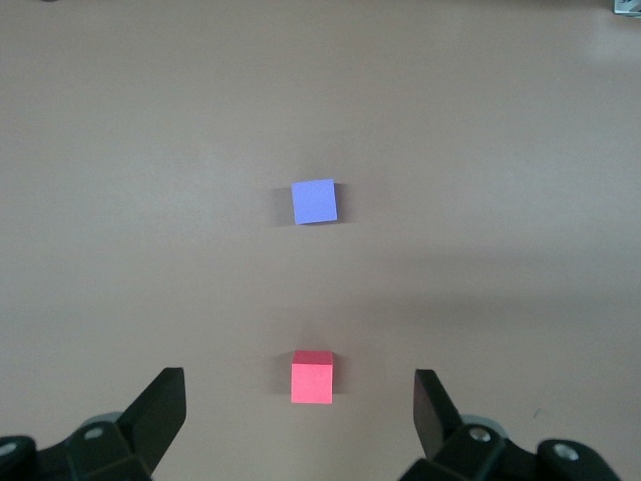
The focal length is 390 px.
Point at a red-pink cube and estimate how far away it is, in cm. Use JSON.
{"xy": [311, 378], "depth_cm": 58.4}
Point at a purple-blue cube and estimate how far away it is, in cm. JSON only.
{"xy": [314, 201], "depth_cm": 56.8}
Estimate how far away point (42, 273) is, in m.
0.634
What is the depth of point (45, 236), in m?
0.630
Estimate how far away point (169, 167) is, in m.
0.622
